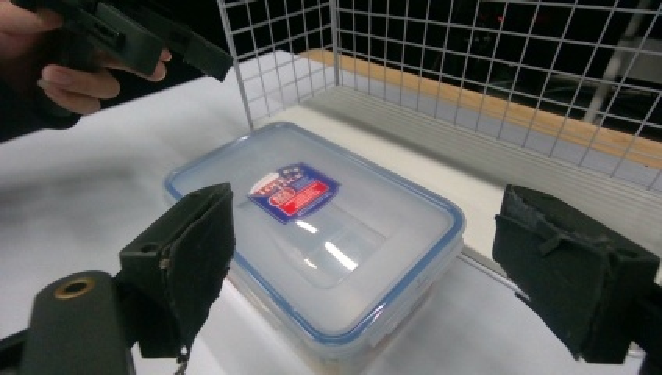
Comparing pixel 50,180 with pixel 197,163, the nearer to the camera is pixel 197,163.
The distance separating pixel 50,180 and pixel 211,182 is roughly 25.7 centimeters.
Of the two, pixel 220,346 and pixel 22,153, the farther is pixel 22,153.
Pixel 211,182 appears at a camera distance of 24.3 centimeters.
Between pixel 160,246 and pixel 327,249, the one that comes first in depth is pixel 160,246.
